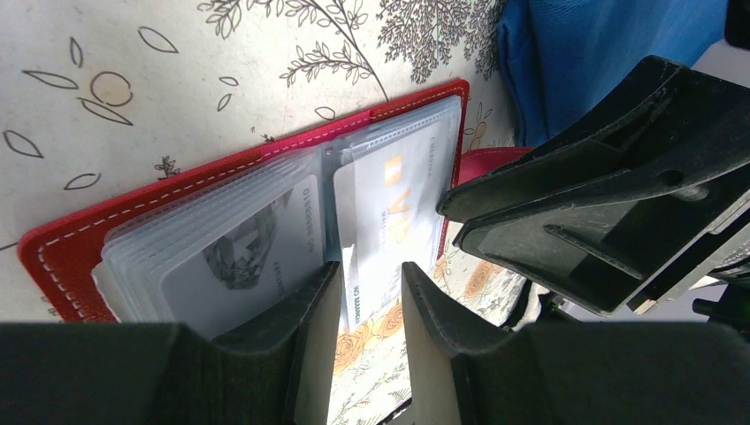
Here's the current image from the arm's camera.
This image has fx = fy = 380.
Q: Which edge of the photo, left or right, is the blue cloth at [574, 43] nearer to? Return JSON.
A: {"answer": "right"}
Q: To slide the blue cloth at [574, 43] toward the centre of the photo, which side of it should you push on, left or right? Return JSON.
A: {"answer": "right"}
